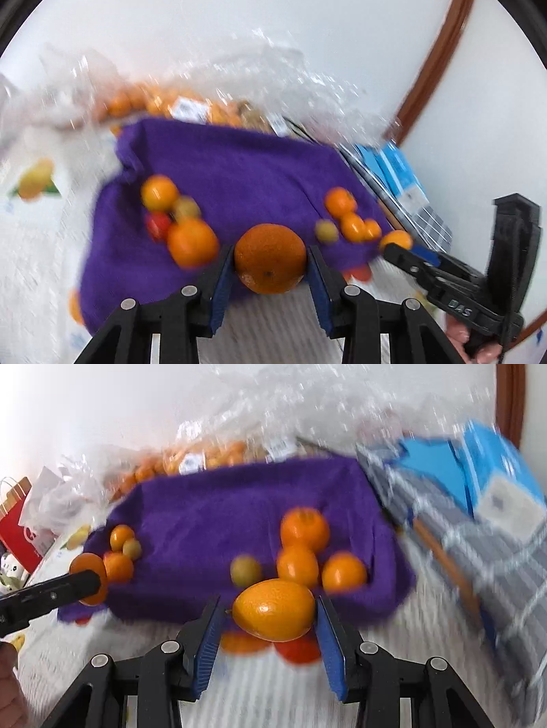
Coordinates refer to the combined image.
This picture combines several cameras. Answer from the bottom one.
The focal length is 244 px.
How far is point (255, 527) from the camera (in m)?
0.258
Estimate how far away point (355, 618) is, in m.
0.149
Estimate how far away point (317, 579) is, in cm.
17.7
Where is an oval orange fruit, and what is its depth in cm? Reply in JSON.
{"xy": [274, 610], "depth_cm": 10.3}
